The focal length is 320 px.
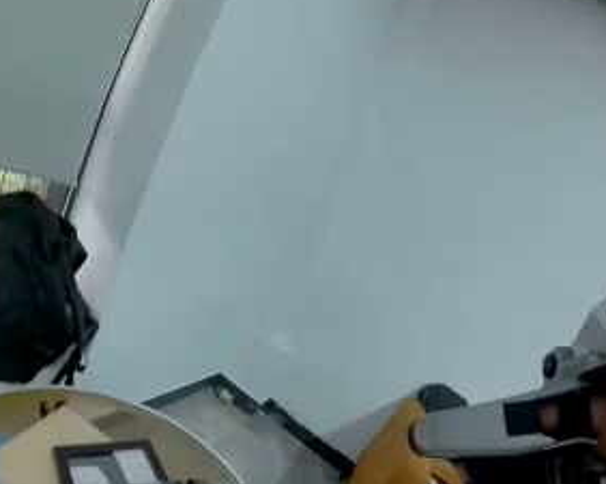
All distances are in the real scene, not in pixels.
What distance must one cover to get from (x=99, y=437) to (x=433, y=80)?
192.6 cm

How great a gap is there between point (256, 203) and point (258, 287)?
50.9cm

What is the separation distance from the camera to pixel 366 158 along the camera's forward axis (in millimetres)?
1677

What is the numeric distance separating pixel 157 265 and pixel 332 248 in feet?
3.298

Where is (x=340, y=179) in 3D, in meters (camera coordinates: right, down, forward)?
(0.186, -0.303, 1.693)

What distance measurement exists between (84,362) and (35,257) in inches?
16.14

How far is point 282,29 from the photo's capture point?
895 millimetres

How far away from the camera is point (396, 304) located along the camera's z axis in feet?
5.182

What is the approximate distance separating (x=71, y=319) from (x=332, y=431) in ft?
4.911

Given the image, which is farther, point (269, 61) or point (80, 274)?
point (269, 61)

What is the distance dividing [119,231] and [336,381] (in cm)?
131.4

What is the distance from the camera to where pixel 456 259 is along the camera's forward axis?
154.6 centimetres

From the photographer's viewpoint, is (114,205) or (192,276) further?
(192,276)

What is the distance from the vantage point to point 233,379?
1.713 meters

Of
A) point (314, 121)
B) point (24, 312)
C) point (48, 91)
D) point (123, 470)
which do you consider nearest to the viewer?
point (123, 470)

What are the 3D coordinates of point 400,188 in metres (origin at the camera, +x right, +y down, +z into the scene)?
(0.458, -0.254, 1.631)

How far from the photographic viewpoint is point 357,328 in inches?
63.13

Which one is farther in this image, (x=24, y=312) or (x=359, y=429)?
(x=359, y=429)

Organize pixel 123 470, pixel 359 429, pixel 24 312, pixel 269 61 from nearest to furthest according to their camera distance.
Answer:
pixel 123 470 → pixel 24 312 → pixel 269 61 → pixel 359 429

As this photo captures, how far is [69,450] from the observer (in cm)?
29.7

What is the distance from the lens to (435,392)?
1430mm

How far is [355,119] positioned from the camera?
1692mm

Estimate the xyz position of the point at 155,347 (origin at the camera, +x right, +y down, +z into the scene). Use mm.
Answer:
(-478, 344, 963)
